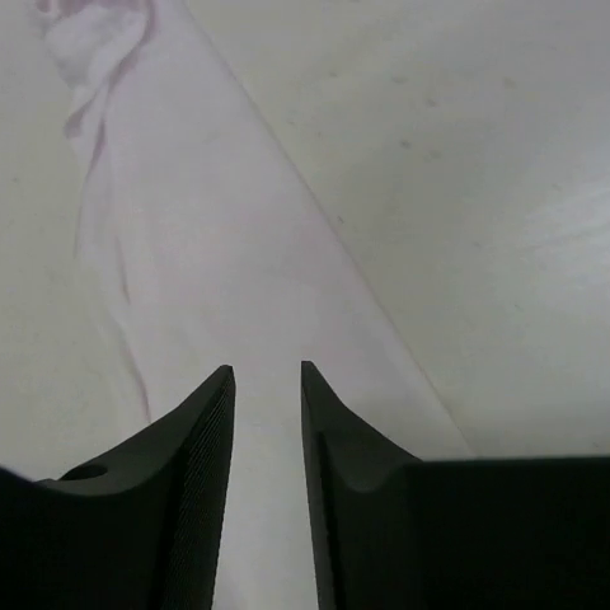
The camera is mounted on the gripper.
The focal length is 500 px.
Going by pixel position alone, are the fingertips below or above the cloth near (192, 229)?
In the photo, the fingertips are below the cloth near (192, 229).

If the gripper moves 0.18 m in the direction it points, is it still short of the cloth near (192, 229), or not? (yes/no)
No.

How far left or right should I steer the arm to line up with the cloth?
It's 0.046 m left.

